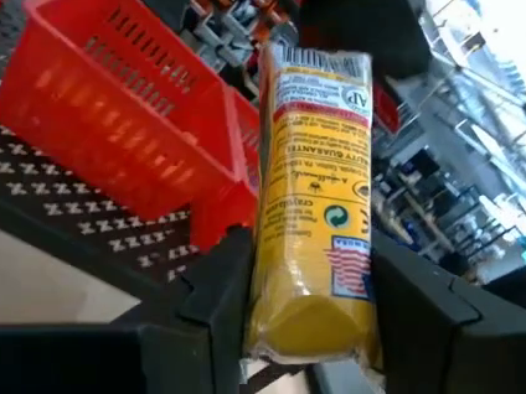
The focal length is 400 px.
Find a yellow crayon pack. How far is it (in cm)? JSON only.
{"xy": [313, 314], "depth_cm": 8.3}
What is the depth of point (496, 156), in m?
4.699
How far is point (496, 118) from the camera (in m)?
4.569
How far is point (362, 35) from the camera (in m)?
0.158
